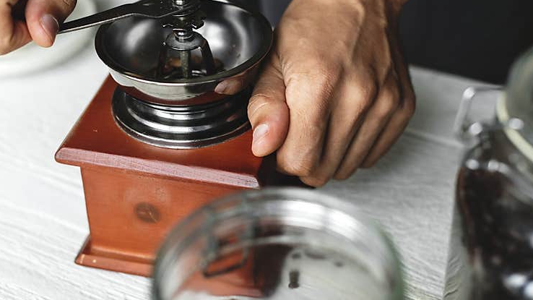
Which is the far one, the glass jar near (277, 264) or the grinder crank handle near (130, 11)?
the grinder crank handle
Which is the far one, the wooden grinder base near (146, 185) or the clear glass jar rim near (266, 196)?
the wooden grinder base
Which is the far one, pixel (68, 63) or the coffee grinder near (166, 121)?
pixel (68, 63)
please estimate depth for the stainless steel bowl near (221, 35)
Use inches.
approx. 26.1 inches
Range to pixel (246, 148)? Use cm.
approx. 61.5 centimetres
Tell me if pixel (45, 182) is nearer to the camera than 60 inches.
yes
